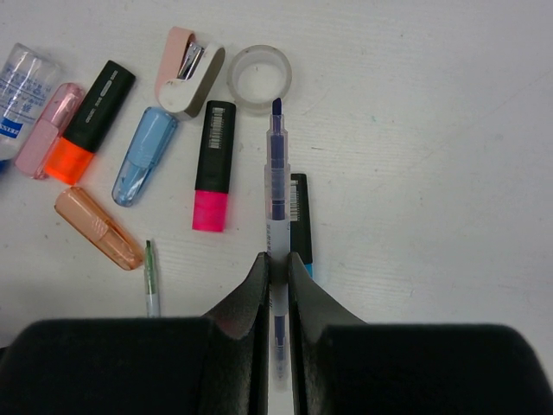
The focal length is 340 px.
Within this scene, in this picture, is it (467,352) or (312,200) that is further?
(312,200)

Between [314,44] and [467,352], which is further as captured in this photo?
[314,44]

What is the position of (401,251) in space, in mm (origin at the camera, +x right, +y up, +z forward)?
(100, -32, 286)

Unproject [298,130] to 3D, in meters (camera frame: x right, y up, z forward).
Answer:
(0.013, 0.068, 0.282)

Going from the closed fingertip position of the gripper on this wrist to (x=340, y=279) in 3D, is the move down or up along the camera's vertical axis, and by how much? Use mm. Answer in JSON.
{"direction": "down", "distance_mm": 39}

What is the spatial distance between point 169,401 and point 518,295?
1.106 feet

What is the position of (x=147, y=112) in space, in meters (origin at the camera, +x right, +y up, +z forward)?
(-0.108, 0.079, 0.269)

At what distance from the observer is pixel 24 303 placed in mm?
294

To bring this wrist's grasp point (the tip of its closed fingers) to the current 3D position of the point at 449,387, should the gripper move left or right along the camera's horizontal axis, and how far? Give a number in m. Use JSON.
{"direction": "right", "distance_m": 0.016}

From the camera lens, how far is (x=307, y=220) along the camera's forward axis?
274mm

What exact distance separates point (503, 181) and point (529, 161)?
0.027 meters

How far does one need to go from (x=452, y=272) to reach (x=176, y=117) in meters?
0.262

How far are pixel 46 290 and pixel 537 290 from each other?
424mm

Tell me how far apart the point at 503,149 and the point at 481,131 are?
23 mm

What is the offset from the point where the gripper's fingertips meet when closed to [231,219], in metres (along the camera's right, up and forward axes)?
(-0.043, 0.012, 0.137)

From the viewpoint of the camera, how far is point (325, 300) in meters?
0.091

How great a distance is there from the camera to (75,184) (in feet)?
0.942

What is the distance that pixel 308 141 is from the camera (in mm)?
282

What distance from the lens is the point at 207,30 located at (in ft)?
0.912

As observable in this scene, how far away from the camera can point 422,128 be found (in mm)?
280

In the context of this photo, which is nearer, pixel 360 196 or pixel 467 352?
pixel 467 352

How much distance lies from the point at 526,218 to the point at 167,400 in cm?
33.3

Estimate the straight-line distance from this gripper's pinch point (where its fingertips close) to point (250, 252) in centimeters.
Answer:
14.2

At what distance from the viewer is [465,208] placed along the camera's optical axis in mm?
283

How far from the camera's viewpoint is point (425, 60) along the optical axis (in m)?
0.277
